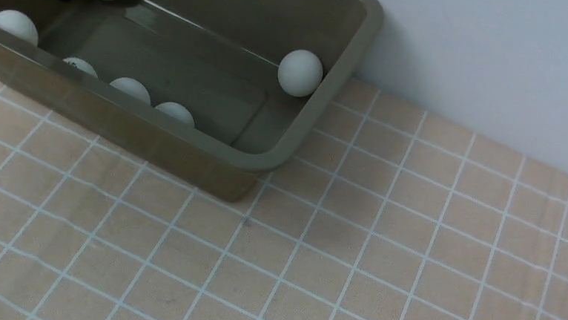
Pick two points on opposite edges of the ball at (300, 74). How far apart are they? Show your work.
Real size ≈ 3.9 cm
Edges: (300, 50), (300, 96)
Apparent size = 96 - 50 = 46 px
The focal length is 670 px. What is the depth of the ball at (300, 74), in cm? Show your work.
Depth = focal length * real size / apparent size = 670 * 3.9 / 46 = 56.8 cm
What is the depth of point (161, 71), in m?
0.606
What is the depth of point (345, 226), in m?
0.547
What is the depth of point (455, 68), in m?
0.586
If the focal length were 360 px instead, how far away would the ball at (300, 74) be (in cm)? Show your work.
Depth = focal length * real size / apparent size = 360 * 3.9 / 46 = 30.5 cm
